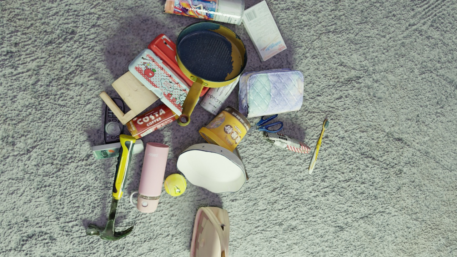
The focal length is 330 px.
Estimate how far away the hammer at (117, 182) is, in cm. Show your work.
Opposite edges: (135, 140), (101, 238)
True span parallel to the image plane ≈ 29.1 cm
Span in pixels = √((135 - 101)² + (238 - 140)²) = 104 px
Depth = focal length · true span / span in pixels = 330 · 29.1 / 104 = 92.3 cm
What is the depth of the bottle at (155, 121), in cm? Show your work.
Opposite edges: (129, 132), (172, 110)
True span parallel to the image plane ≈ 13.4 cm
Span in pixels = √((172 - 129)² + (132 - 110)²) = 48 px
Depth = focal length · true span / span in pixels = 330 · 13.4 / 48 = 92.1 cm
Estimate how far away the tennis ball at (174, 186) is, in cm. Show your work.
Opposite edges: (175, 173), (175, 196)
True span parallel to the image plane ≈ 6.8 cm
Span in pixels = 196 - 173 = 23 px
Depth = focal length · true span / span in pixels = 330 · 6.8 / 23 = 97.6 cm
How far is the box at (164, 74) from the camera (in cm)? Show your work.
Opposite edges: (128, 65), (181, 113)
True span parallel to the image plane ≈ 19.4 cm
Span in pixels = √((181 - 128)² + (113 - 65)²) = 72 px
Depth = focal length · true span / span in pixels = 330 · 19.4 / 72 = 88.9 cm
